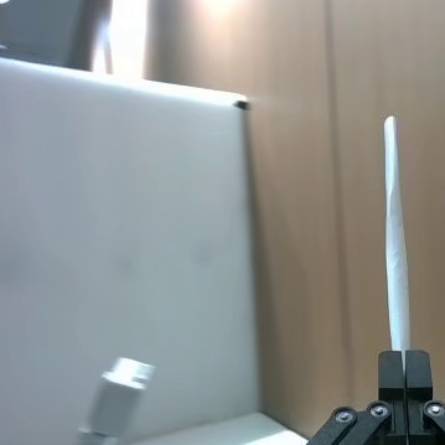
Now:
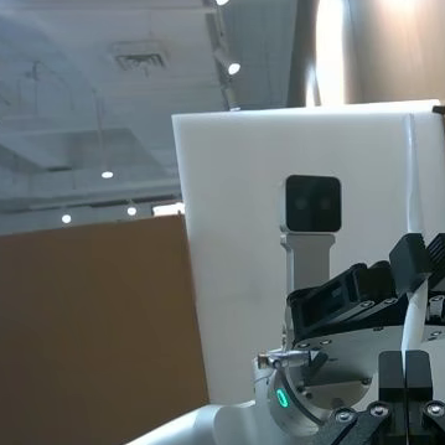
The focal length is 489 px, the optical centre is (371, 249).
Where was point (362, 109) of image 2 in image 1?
[161, 89]
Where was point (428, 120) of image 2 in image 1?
[229, 113]
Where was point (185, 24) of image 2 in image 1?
out of view
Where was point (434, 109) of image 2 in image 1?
[237, 104]
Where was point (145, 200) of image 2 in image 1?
out of view
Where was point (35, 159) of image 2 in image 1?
out of view
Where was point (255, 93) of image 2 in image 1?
[24, 32]
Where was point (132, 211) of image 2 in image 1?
out of view
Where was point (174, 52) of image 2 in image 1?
out of view
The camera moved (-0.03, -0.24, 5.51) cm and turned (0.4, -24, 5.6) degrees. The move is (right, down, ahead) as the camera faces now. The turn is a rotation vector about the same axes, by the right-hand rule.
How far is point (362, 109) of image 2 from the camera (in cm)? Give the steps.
In image 1: (161, 89)
Lens distortion: small
Corrected for the turn = (161, 89) rotated by (-0.4, 24, -5.6) degrees = (365, 116)
Parallax in y = 116 - 109 = 7 px, too small to triangulate
Depth by eye ≈ 98.4 cm
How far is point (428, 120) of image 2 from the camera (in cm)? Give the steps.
In image 1: (229, 113)
Lens distortion: small
Corrected for the turn = (229, 113) rotated by (-0.4, 24, -5.6) degrees = (426, 126)
Parallax in y = 126 - 120 = 6 px, too small to triangulate
Depth by eye ≈ 101.1 cm
